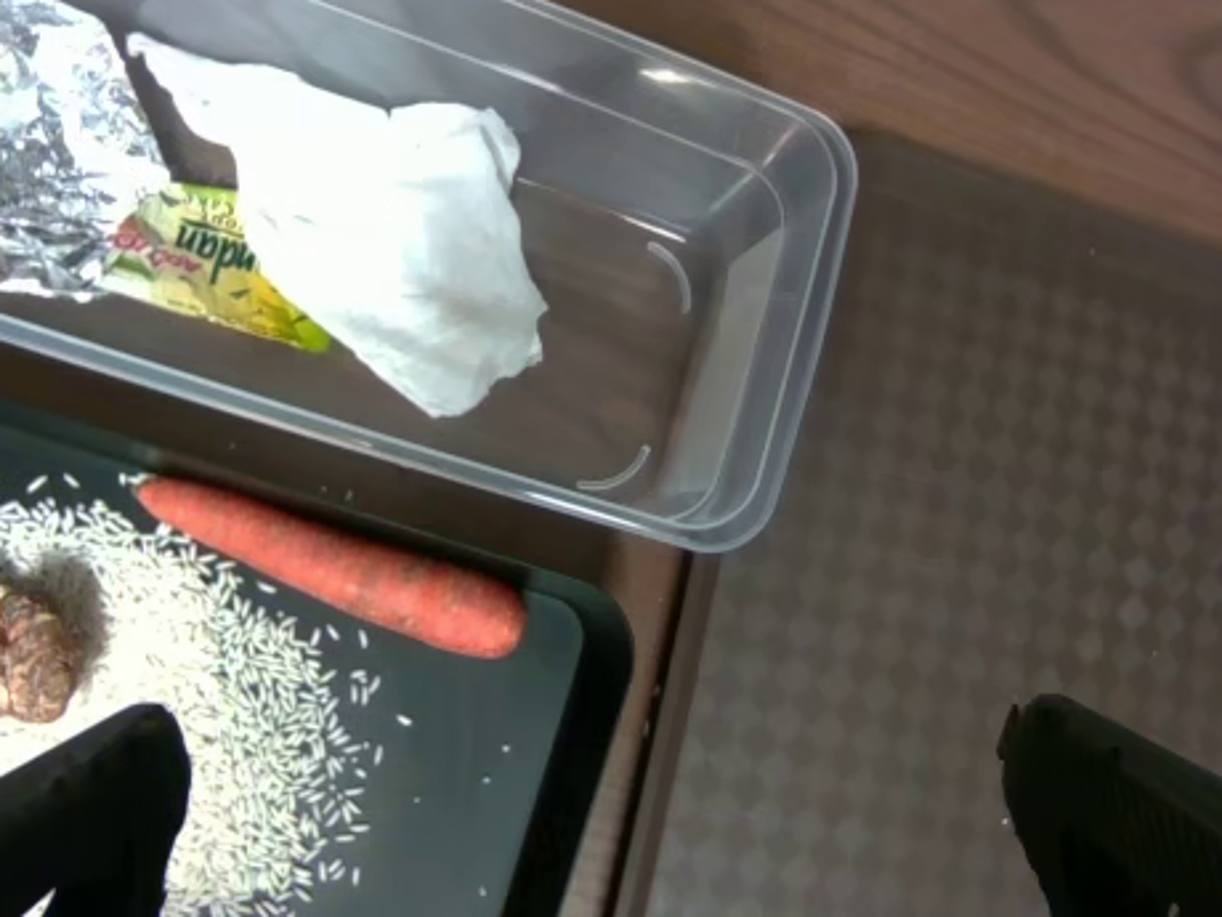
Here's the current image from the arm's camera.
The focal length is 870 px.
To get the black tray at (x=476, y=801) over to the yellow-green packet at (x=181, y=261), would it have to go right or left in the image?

left

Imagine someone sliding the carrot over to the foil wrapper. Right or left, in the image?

left

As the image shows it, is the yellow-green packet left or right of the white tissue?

left

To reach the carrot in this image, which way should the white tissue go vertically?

down

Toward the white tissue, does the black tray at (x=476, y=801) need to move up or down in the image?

up

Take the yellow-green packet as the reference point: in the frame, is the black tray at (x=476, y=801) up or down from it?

down

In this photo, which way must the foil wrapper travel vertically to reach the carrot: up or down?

down

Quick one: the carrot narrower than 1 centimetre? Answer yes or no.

no

